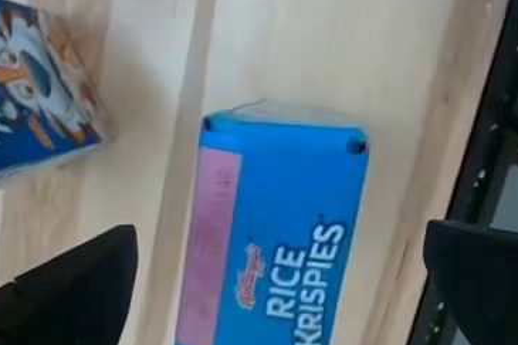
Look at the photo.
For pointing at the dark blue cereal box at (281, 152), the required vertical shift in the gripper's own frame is up.
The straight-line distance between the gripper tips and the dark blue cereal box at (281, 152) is 0.02 m.
